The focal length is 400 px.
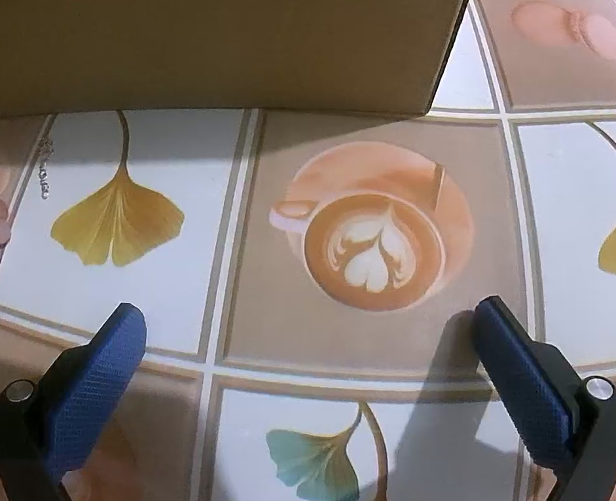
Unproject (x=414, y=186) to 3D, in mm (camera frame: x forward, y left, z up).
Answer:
(130, -36, 21)

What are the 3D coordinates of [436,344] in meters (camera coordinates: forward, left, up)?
(0.112, -0.037, -0.028)

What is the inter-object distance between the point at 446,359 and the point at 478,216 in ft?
0.154

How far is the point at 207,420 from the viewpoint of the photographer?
4.20 inches

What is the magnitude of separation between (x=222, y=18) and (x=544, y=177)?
0.117m

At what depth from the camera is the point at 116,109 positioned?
143mm

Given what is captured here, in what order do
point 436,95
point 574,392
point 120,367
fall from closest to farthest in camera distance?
point 574,392, point 120,367, point 436,95

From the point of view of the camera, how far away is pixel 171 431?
10.5 centimetres

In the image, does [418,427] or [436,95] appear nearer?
[418,427]

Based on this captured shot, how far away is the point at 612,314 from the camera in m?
0.098

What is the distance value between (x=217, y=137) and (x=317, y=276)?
0.206ft

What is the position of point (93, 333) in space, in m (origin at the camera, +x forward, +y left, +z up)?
(0.115, 0.069, -0.029)

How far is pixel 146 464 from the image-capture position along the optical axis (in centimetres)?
10.2

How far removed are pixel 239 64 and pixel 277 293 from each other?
74 millimetres

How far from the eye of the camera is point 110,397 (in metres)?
0.087

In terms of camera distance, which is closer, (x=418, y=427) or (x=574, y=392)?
(x=574, y=392)

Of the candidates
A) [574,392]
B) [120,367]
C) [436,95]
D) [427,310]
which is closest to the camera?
[574,392]

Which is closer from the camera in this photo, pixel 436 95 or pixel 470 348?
pixel 470 348

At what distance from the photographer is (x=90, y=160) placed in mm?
137

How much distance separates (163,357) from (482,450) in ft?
0.321

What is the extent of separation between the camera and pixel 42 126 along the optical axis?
0.144m

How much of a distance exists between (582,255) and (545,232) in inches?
0.60

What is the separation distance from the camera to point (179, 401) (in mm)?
109
